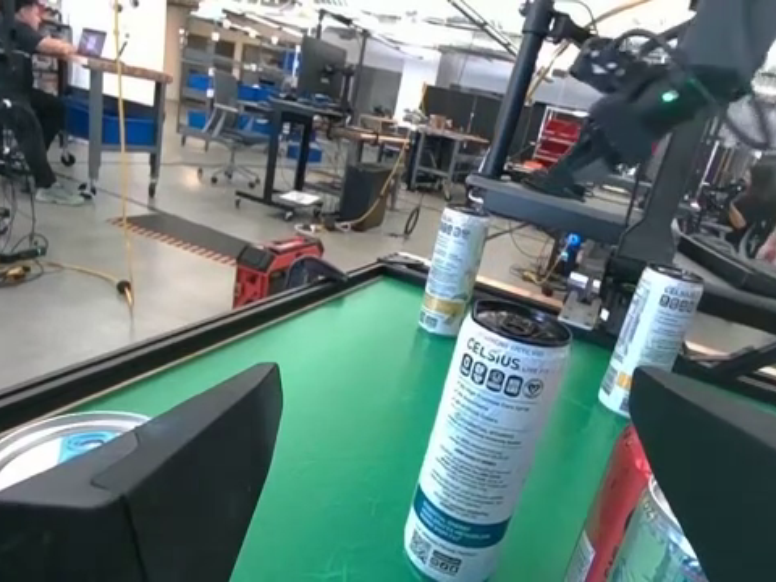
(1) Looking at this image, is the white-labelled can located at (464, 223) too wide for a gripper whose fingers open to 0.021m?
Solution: yes
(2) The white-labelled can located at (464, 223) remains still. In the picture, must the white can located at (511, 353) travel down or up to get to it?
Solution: up
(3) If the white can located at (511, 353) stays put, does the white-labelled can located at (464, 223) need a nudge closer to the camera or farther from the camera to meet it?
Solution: closer
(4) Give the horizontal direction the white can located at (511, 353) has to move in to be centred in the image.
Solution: left
